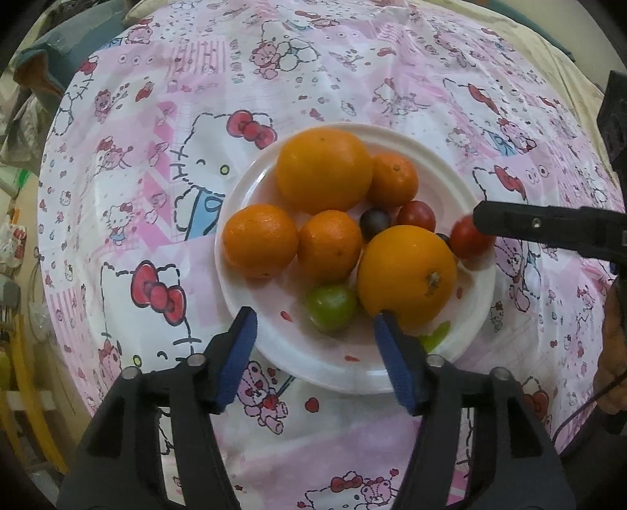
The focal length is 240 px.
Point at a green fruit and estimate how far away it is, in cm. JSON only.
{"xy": [332, 305], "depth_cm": 13.2}
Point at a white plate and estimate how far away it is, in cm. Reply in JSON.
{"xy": [323, 360], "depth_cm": 12.7}
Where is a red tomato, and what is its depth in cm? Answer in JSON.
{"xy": [469, 243], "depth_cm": 13.2}
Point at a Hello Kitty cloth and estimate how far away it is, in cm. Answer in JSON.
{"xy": [162, 119], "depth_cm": 17.9}
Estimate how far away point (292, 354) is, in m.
0.123
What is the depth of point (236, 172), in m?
0.176
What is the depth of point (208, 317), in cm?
13.8
